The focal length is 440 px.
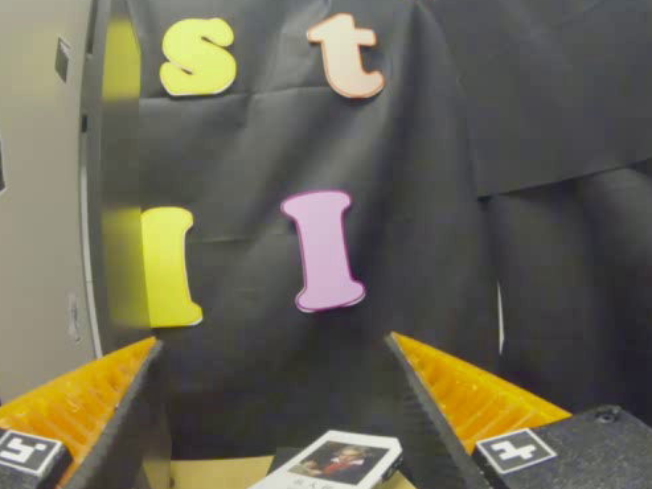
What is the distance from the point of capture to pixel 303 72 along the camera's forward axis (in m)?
0.906

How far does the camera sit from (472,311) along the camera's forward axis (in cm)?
93.2

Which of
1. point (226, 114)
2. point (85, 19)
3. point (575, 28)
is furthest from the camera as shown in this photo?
point (226, 114)

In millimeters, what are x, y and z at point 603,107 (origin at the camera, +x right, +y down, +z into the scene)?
(511, -246, 602)

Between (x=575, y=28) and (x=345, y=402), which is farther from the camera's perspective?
(x=345, y=402)

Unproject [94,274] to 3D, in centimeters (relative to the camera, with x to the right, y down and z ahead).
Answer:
(-22.2, 4.0, 36.7)

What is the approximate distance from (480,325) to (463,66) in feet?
2.250

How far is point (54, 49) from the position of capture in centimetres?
25.8

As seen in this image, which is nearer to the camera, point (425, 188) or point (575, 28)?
point (575, 28)

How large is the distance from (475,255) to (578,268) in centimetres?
25.2

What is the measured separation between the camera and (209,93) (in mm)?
878

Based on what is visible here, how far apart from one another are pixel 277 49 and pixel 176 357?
85.1 cm

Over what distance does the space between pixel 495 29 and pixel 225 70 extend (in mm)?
639

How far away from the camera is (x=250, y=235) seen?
898 mm

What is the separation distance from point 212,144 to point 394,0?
25.79 inches

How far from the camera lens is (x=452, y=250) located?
92.7 cm

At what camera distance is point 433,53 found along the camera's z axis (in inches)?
36.50

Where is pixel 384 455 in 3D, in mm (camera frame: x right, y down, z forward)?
(114, 428, 662)

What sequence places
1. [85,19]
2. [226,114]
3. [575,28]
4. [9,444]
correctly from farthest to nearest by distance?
[226,114] → [575,28] → [85,19] → [9,444]

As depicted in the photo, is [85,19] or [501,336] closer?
[85,19]

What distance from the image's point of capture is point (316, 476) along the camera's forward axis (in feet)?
2.035

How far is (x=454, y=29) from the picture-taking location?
0.876m

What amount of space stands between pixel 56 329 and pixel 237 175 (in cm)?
67.8
